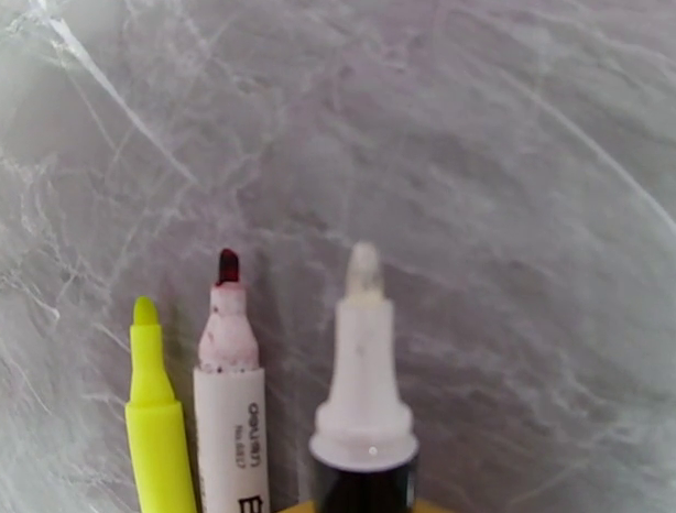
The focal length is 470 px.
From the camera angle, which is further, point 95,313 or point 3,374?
point 3,374

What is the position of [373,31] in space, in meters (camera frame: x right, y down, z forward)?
(0.008, -0.052, 0.097)

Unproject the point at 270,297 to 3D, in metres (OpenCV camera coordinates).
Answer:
(-0.015, 0.009, 0.101)

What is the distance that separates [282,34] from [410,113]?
0.04 metres

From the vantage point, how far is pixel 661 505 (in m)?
0.07

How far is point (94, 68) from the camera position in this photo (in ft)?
0.43

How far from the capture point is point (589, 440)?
0.08m

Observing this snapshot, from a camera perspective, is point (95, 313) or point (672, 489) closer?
point (672, 489)

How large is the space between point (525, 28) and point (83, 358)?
0.15 m

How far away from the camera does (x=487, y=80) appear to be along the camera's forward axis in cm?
8.8

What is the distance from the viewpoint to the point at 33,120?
0.470 ft

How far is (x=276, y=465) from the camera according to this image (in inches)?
3.89

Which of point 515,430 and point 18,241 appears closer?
point 515,430

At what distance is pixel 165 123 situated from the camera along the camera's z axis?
4.57 inches

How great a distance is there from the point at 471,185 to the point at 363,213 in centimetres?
2.3

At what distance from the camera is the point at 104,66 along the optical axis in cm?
12.9

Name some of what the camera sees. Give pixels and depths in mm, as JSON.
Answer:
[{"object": "table", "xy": [554, 164], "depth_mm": 83}, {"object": "uncapped yellow pen", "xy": [159, 437], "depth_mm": 97}, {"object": "black-barrelled pen", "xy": [364, 415], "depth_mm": 54}]
